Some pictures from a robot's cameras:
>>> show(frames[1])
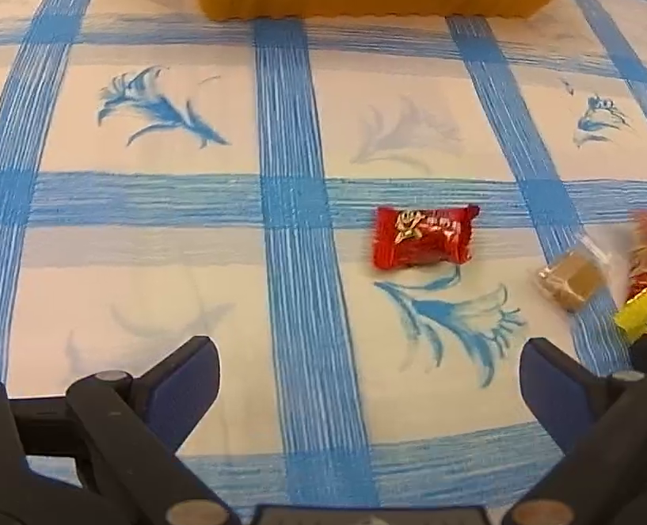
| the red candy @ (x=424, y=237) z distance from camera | 0.216 metres. |
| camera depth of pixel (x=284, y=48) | 0.284 metres. |
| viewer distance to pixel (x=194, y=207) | 0.225 metres. |
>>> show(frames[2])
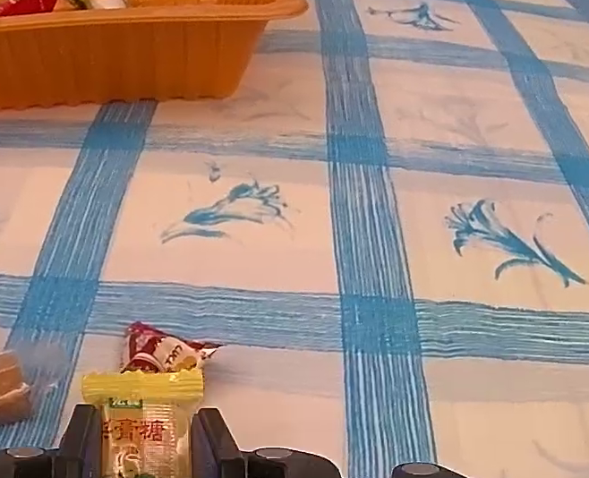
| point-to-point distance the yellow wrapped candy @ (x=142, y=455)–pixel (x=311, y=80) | 0.276 metres. |
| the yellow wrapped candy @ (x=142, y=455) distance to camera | 0.127 metres. |
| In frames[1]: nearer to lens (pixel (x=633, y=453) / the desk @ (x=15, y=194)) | Pixel (x=633, y=453). |
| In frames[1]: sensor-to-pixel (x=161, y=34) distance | 0.276 metres. |
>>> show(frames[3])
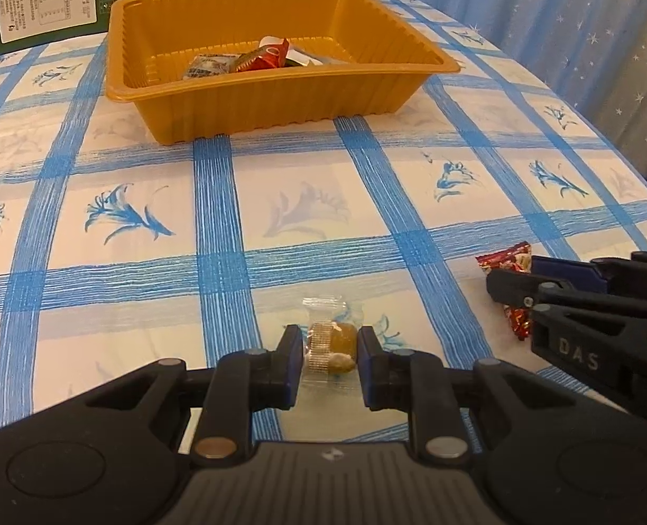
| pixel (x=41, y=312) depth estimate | 0.172 metres. |
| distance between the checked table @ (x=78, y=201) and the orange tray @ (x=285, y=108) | 0.162 metres. |
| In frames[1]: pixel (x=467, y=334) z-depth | 0.213 metres. |
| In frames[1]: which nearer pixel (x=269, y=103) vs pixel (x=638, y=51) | Pixel (x=269, y=103). |
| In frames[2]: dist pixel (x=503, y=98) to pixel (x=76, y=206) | 0.247 metres. |
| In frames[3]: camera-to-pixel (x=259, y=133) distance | 0.287 metres. |
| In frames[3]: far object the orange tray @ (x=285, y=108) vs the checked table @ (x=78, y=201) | The orange tray. |
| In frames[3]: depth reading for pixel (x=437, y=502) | 0.049 metres. |
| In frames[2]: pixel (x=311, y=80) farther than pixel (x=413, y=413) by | 0.159 metres. |
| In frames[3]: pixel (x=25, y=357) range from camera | 0.155 metres. |
